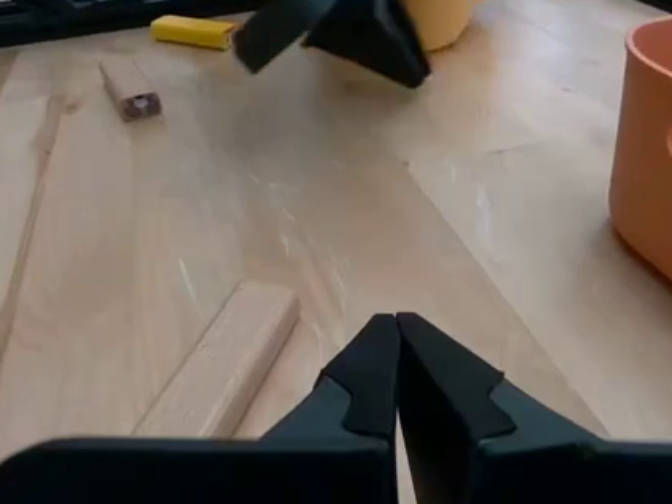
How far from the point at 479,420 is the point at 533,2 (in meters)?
0.502

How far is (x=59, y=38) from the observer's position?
45.5 centimetres

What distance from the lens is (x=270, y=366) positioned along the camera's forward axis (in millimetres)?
178

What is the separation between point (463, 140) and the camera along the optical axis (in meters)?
0.288

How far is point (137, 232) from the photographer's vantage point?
0.243 meters

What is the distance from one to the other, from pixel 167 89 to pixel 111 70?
40 millimetres

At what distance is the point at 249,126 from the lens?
31.3 cm

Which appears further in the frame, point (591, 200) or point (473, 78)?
point (473, 78)

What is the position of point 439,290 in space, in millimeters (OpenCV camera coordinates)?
(42, 15, 203)

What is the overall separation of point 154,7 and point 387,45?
10.64 inches

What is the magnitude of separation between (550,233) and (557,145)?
0.260 feet

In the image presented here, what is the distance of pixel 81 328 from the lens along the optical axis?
200 mm

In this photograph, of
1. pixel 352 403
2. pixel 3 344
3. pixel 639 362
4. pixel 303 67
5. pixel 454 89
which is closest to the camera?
pixel 352 403

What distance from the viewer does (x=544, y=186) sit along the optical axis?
25.0cm

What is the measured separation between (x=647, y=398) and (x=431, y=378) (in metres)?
0.128

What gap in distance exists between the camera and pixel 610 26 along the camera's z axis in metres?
0.407

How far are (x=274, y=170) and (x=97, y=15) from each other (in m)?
0.300

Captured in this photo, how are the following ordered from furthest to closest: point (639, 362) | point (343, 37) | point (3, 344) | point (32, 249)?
point (343, 37) → point (32, 249) → point (3, 344) → point (639, 362)

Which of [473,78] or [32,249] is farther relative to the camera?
[473,78]

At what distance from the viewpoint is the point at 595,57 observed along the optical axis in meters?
0.362

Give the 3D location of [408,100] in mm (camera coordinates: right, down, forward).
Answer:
(47, -98, 327)

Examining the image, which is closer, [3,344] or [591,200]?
[3,344]

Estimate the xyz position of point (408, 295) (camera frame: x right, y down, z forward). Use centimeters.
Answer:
(2.9, 1.7, 20.2)
